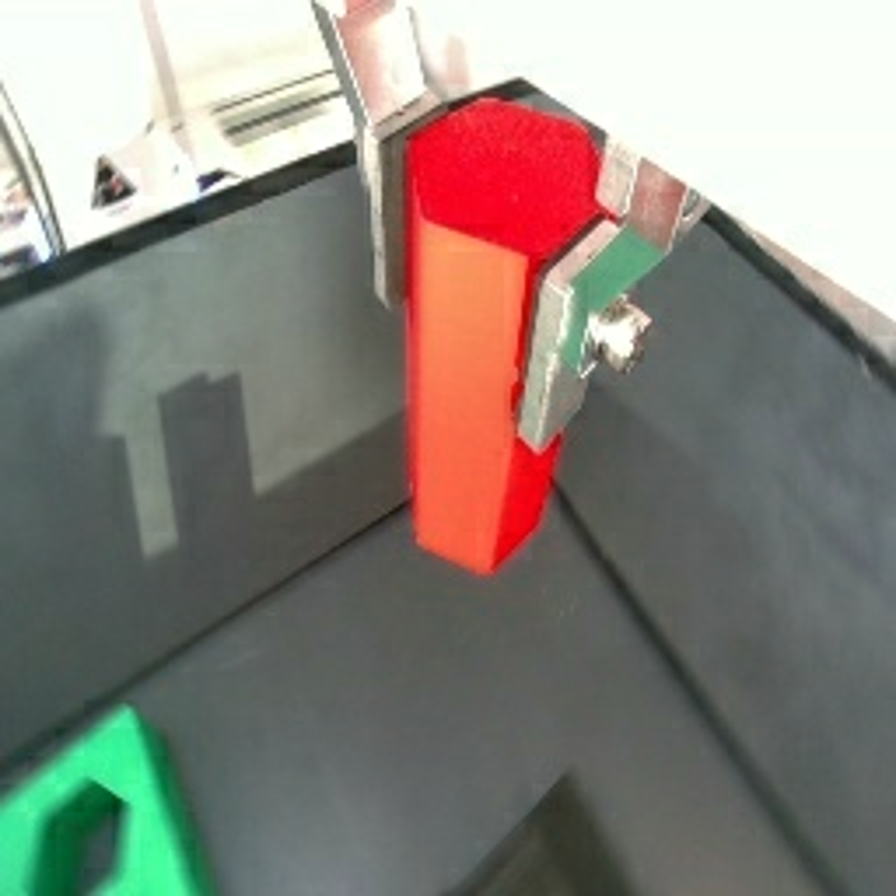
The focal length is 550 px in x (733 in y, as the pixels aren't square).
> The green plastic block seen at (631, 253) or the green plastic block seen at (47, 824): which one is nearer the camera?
The green plastic block seen at (631, 253)
